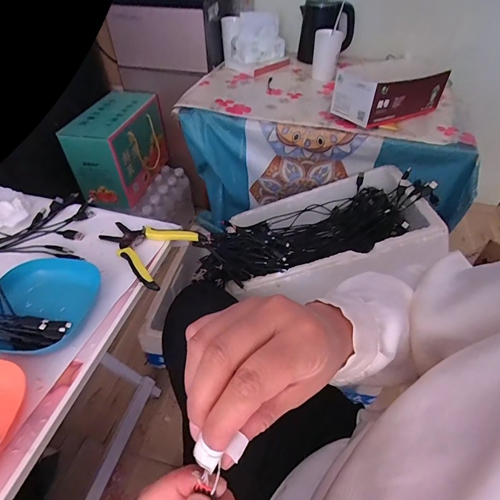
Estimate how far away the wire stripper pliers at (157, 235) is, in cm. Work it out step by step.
Opposite edges: (98, 235), (159, 290)
True size across the line of sight: about 12.7 cm
Size in pixels = sqrt((159 - 98)^2 + (290 - 235)^2) = 82 px
Focal length: about 330 px
Depth = focal length * true size / size in pixels = 330 * 12.7 / 82 = 51.1 cm
